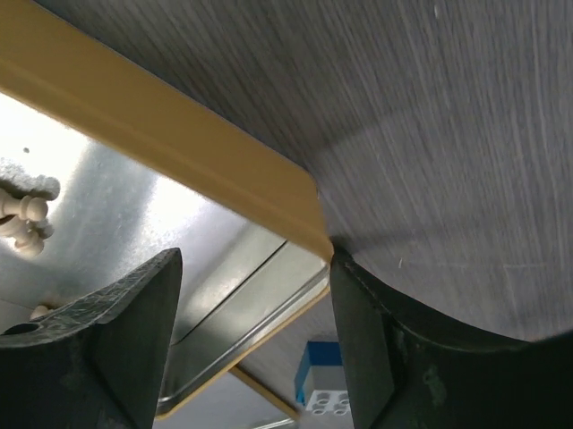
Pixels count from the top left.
Only counting the approach direction, the pawn at (x=9, y=227) is forward of the fingertip plane by three centimetres.
Aligning the TCP with the pawn at (x=9, y=227) requires a shift to the left.
